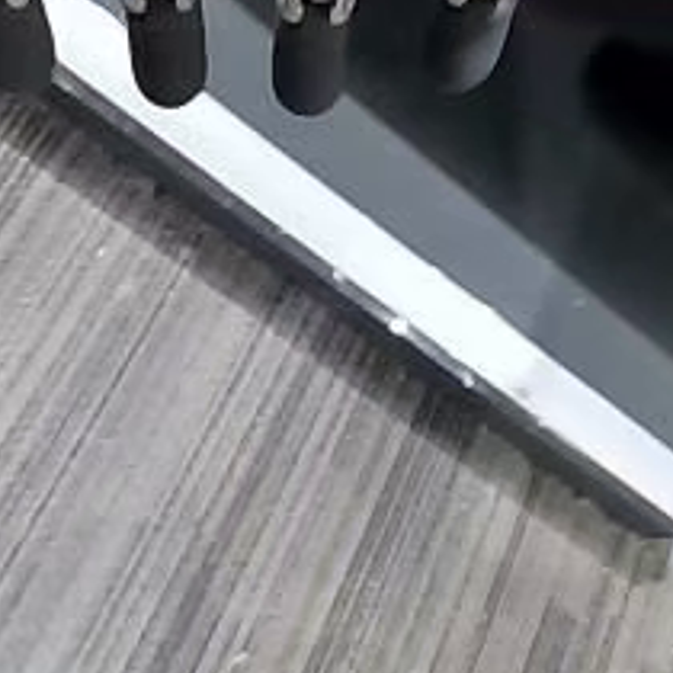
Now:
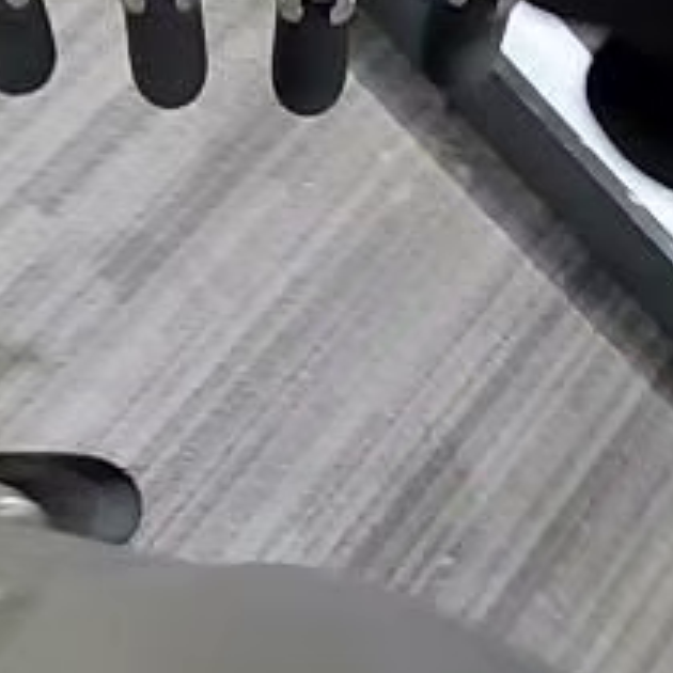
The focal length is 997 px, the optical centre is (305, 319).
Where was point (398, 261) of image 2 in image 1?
[138, 360]
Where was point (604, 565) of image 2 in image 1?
[395, 620]
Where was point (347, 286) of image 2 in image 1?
[87, 399]
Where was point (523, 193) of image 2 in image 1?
[257, 264]
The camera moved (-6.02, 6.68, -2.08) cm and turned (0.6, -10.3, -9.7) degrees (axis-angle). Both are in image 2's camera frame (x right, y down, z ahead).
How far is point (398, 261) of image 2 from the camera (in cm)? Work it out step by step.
Same point in image 1: (138, 360)
Lens distortion: small
Without the rotation = (138, 360) rotated by (-0.6, 10.3, 9.7) degrees = (313, 356)
Shift in y = 356 − 261 = 95 px
Pixels from centre = 356 − 319 = 37 px
Depth = (focal length × move down − pixels from centre × move ahead) / shift = (997 × 6.68 − 37 × (-2.08)) / 95 = (6659.96 − (-76.96)) / 95 = 6736.92 / 95 = 70.9 cm
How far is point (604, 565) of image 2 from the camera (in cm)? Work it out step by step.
Same point in image 1: (395, 620)
Lens distortion: small
Without the rotation = (395, 620) rotated by (-0.6, 10.3, 9.7) degrees = (525, 667)
Shift in y = 667 − 565 = 102 px
Pixels from centre = 667 − 319 = 348 px
Depth = (focal length × move down − pixels from centre × move ahead) / shift = (997 × 6.68 − 348 × (-2.08)) / 102 = (6659.96 − (-723.84)) / 102 = 7383.8 / 102 = 72.4 cm
